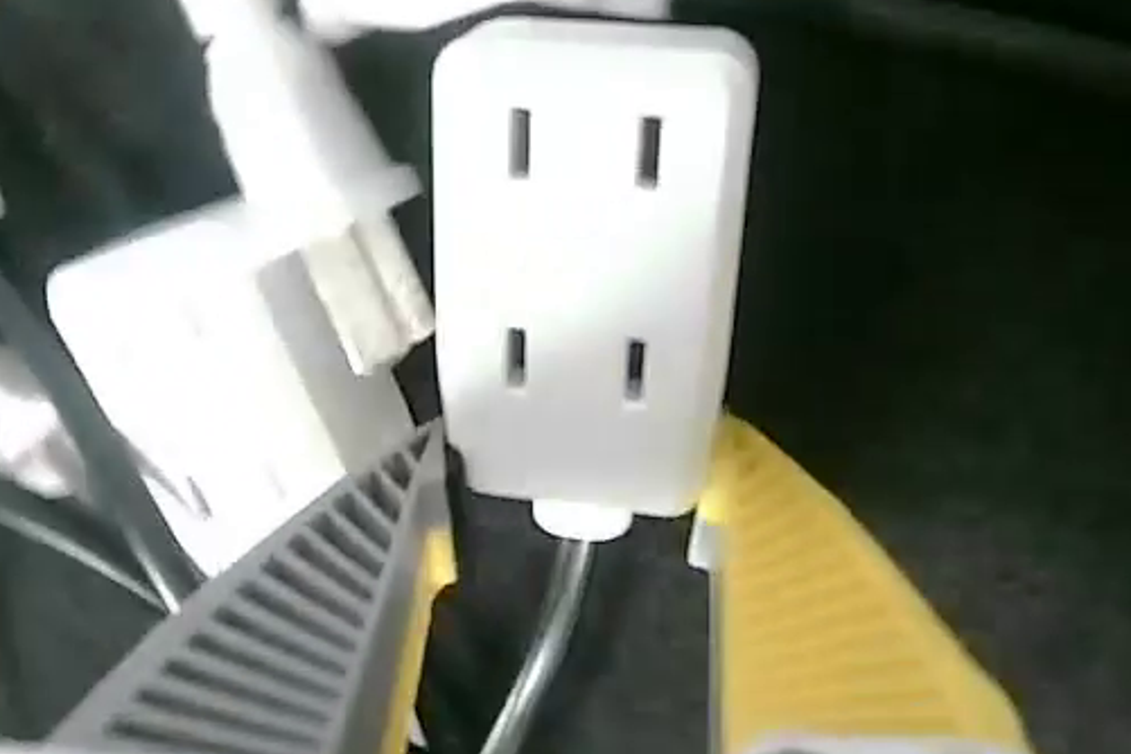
1. The white outlet block at column 590, row 231, length end to end, in millimetres?
59
2. If I'm looking through this camera, how far away is the white outlet block at column 590, row 231, in millimetres?
105
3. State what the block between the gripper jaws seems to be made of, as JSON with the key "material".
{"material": "plastic"}
4. Teleop here, how wide is the white outlet block at column 590, row 231 so I can set the jaws, in millimetres?
32
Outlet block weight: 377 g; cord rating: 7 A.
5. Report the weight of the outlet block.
377 g
6. The white adapter at column 213, row 366 and the white outlet block at column 590, row 231: distance, in millimetres?
60
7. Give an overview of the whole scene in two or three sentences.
A white outlet block with two pairs of slots sits upright between a grey ribbed jaw and a yellow ribbed jaw, with a cord running from its bottom. To the left are more white electrical pieces, brightly lit and partly overlapping, along with some cables. The background is dark.
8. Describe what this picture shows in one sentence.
A gripper with one grey jaw and one yellow jaw is positioned around a white outlet block with four slots, with other white electrical items to the left.
